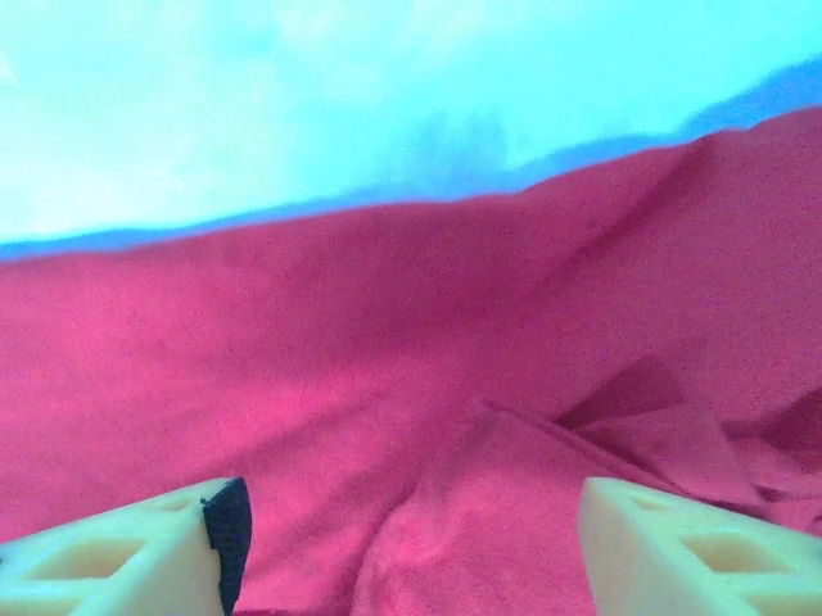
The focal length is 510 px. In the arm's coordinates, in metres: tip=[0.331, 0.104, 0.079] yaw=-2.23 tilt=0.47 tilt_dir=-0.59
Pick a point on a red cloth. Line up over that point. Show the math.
Red cloth: at (415, 375)
Going straight down, the gripper lands at: (419, 429)
Gap right in the image ≈ -0.001 m
Gap up in the image ≈ 0.017 m
Image right, in the arm's axes = (cos(yaw), sin(yaw)) = (cos(-2.23), sin(-2.23)) = (-0.612, -0.790)
Image up, in the arm's axes = (-sin(yaw), cos(yaw)) = (0.790, -0.612)
Move = gap right × image right + gap up × image up = -0.001 × (-0.612, -0.790) + 0.017 × (0.790, -0.612) = (0.014, -0.010) m
Target = tip + move = (0.331, 0.104) + (0.014, -0.010) = (0.345, 0.094) m
Distance to move = √(0.014² + (-0.010)²) = 0.017 m
Already lined up (within 0.02 m)? 0.017 < 0.02, so yes
